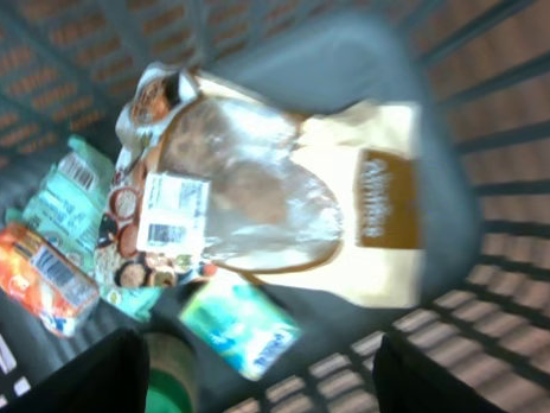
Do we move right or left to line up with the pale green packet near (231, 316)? left
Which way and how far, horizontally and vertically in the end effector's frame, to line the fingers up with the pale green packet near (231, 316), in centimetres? left by 1.9cm, down by 11.7cm
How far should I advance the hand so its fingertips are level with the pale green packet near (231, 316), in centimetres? about 14.8cm
